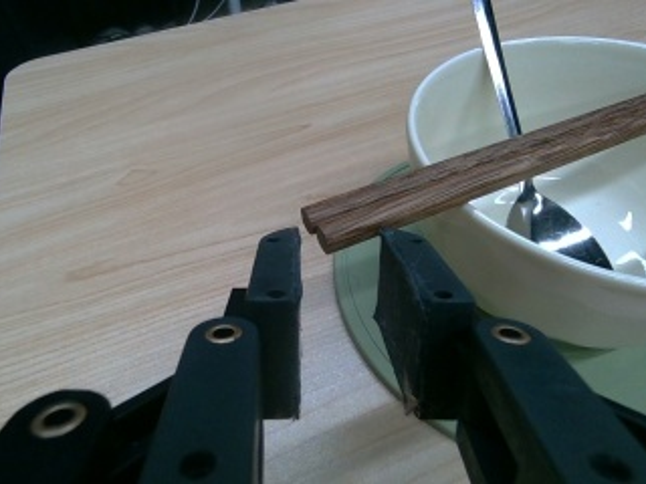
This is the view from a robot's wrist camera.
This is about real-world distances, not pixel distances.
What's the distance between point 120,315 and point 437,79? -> 6.1 in.
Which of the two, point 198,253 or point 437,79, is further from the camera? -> Point 198,253.
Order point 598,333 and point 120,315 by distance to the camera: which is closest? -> Point 598,333.
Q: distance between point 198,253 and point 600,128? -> 6.2 in.
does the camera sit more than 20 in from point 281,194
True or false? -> False.
